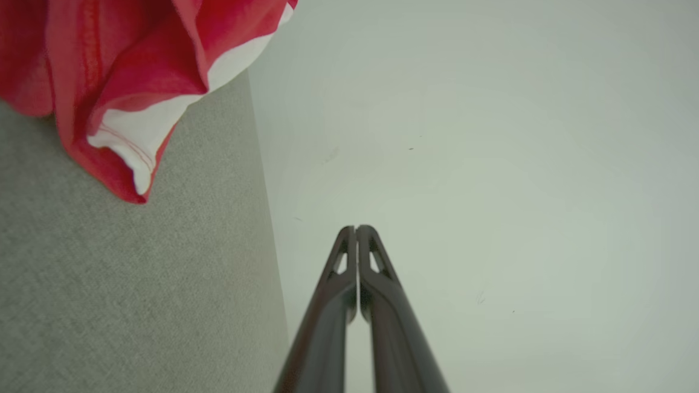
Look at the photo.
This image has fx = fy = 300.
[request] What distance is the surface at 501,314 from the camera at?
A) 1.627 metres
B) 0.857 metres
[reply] B
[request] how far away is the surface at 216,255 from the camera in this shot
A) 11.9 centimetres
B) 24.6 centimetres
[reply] B
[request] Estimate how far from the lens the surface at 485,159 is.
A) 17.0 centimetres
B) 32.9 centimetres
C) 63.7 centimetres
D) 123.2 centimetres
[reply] C
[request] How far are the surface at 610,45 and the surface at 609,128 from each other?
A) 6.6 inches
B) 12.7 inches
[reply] A
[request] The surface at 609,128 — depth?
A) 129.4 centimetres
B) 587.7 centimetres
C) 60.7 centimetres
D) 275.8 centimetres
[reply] C
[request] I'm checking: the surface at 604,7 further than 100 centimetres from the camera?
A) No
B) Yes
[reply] A
